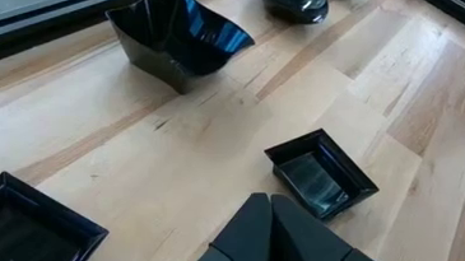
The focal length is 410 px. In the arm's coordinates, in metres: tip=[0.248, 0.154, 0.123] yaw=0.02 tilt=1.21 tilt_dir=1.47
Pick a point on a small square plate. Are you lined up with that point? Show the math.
Small square plate: pixel (14, 242)
Where the gripper would land if lowered straight down: below the picture
Offset right in the picture ≈ -0.088 m
Offset up in the picture ≈ 0.044 m
Picture right, in the arm's axes = (cos(yaw), sin(yaw)) = (cos(0.02), sin(0.02)) = (1.000, 0.020)
Picture up, in the arm's axes = (-sin(yaw), cos(yaw)) = (-0.020, 1.000)
Move = offset right × picture right + offset up × picture up = -0.088 × (1.000, 0.020) + 0.044 × (-0.020, 1.000) = (-0.089, 0.042) m
New position = tip + move = (0.248, 0.154) + (-0.089, 0.042) = (0.159, 0.196) m
Distance to move = √((-0.089)² + 0.042²) = 0.098 m
Lined up (within 0.02 m)? 0.098 ≥ 0.02, so no
